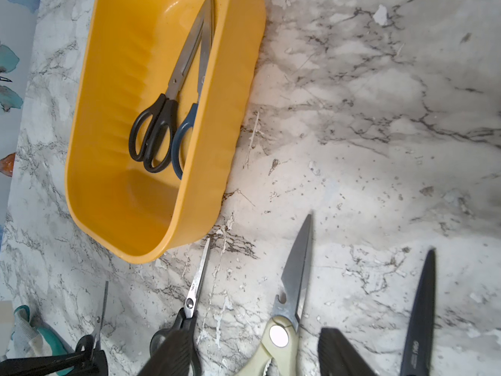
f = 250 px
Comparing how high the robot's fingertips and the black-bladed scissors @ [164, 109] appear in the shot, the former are lower.
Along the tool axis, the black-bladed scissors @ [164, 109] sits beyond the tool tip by 194 mm.
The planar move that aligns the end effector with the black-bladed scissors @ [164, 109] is 82 mm left and 54 mm up.
